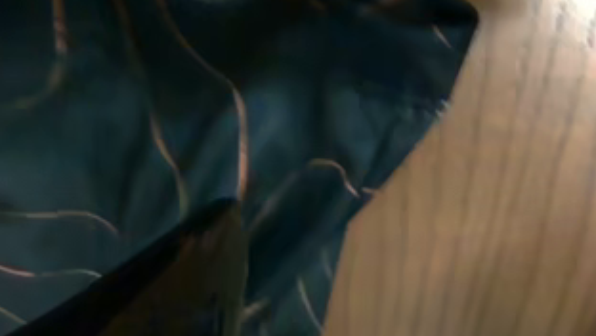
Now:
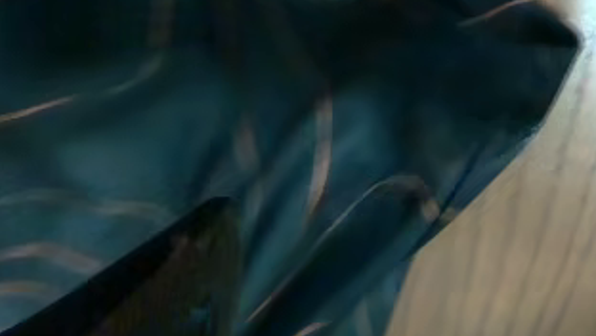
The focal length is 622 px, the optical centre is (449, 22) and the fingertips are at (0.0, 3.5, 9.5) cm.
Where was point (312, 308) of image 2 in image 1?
[253, 290]
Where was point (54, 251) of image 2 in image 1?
out of view
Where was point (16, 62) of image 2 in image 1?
out of view
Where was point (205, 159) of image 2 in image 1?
[128, 161]
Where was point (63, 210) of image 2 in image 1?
out of view
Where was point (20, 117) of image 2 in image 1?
out of view
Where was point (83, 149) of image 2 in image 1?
out of view
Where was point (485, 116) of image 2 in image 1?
[391, 97]
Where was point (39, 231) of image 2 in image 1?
out of view
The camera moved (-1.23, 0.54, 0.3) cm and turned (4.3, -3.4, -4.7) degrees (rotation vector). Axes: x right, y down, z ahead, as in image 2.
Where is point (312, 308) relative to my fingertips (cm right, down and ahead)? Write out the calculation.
Same point in image 1: (253, 290)
Lens distortion: small
Without the rotation = (253, 290) rotated by (-4.3, 3.4, 4.7) degrees = (263, 326)
Disparity in x = 263 - 312 = -49 px
Pixels from centre = 263 - 449 = -186 px
Depth = (focal length * move right - pixels from centre * move ahead) / disparity = (622 * (-1.23) - (-186) * 0.3) / (-49) = (-765.06 - (-55.8)) / (-49) = -709.26 / (-49) = 14.5 cm
Right of the camera = (x - centre x) * depth / focal length = (312 - 449) * 14.5 / 622 = -3.2 cm
Down from the camera = (y - centre y) * depth / focal length = (308 - 22) * 14.5 / 622 = 6.7 cm
Offset = (right, down, depth) - fingertips = (-3.2, 6.7, 14.5) - (0.0, 3.5, 9.5) = (-3.2, 3.2, 5.0) cm
Would closing now pinch that exact spot? no
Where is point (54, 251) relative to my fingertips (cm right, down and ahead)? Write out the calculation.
Same point in image 1: out of view, so can't triangulate
Estimated depth ≈ 14.2 cm
Right of the camera = (x - centre x) * depth / focal length = (54 - 449) * 14.2 / 622 = -9.0 cm
Down from the camera = (y - centre y) * depth / focal length = (251 - 22) * 14.2 / 622 = 5.2 cm
Offset = (right, down, depth) - fingertips = (-9.0, 5.2, 14.2) - (0.0, 3.5, 9.5) = (-9.0, 1.7, 4.7) cm
Would closing now pinch that exact spot? no
